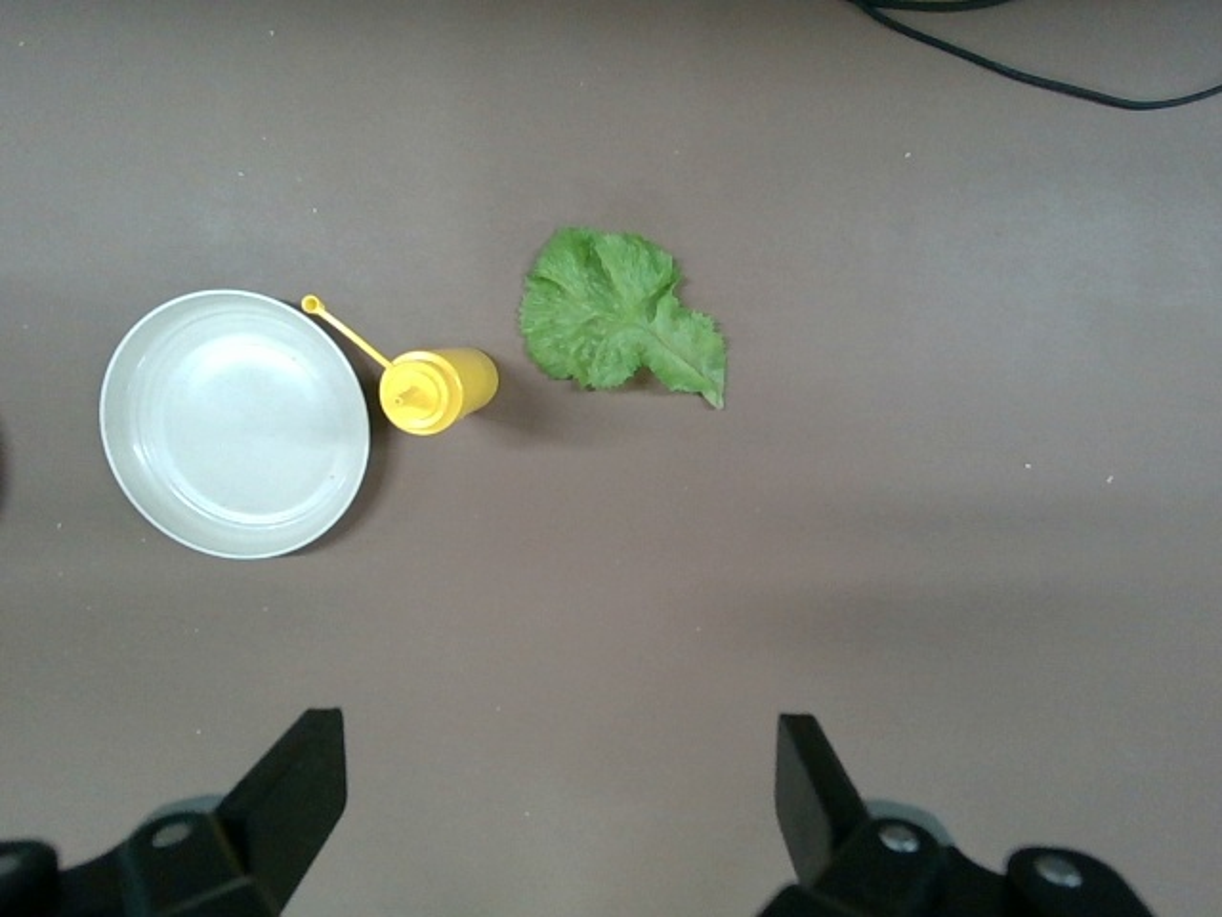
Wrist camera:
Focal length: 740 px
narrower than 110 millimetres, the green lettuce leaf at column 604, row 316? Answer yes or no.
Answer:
no
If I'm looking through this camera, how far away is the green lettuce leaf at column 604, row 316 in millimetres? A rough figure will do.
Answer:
538 millimetres
